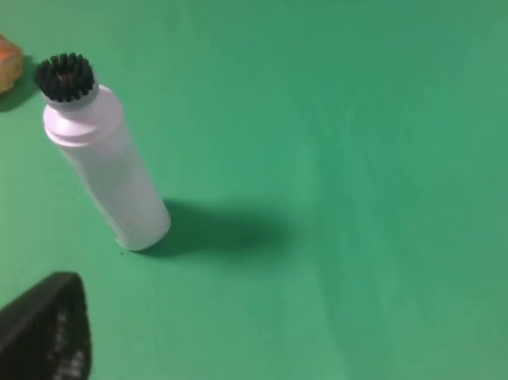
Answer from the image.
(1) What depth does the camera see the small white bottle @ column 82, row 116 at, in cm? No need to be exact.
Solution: 31
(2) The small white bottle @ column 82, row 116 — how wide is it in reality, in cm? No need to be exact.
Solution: 3
